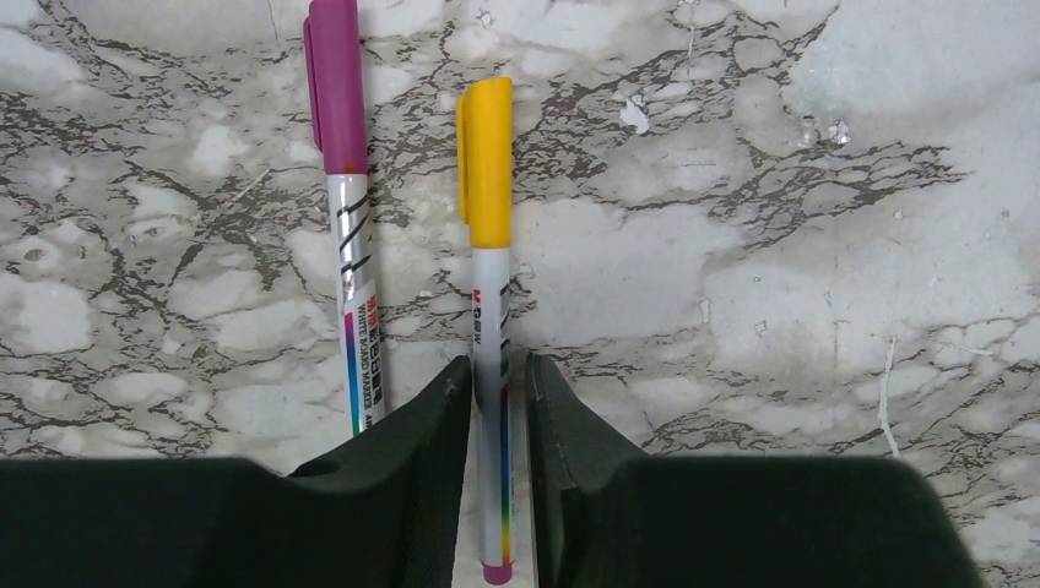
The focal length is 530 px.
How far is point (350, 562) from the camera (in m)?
0.055
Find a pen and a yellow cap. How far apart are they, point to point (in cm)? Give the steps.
Pen: pixel (330, 25), depth ~ 12.7 cm
Yellow cap: pixel (482, 109), depth ~ 12.9 cm
Offset in the image plane ~ 4.2 cm
Depth offset = 12.9 - 12.7 = 0.2 cm
Distance = sqrt(offset in the image plane**2 + depth offset**2) = sqrt(4.2**2 + 0.2**2) = 4.2 cm
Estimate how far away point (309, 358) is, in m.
0.152
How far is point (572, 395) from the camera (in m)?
0.109
